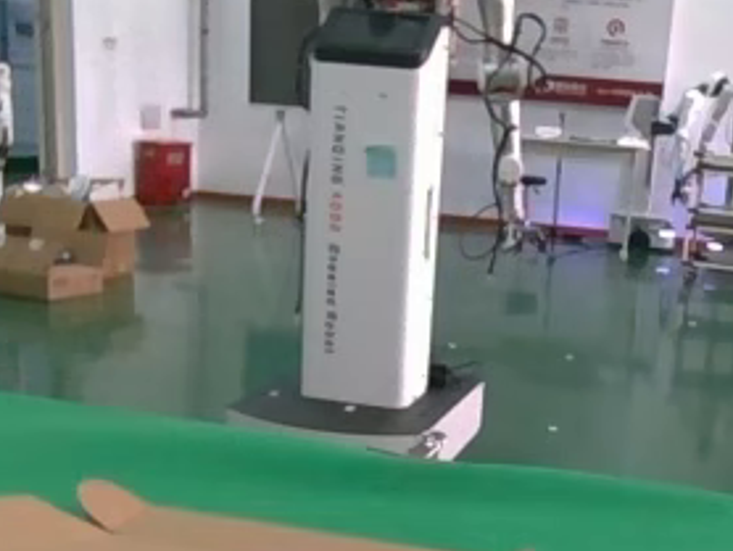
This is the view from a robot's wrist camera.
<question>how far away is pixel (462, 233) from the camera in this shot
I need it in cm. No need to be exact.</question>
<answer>I'd estimate 642 cm.</answer>
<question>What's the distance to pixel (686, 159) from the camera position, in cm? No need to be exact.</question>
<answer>Estimated at 574 cm.</answer>
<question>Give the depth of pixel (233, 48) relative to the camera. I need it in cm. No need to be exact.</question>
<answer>It's about 732 cm away.</answer>
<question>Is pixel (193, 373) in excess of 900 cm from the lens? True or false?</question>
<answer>False</answer>
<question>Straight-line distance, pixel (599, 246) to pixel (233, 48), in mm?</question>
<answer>About 2788 mm, straight-line.</answer>
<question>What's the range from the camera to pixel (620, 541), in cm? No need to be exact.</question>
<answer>It's 65 cm away.</answer>
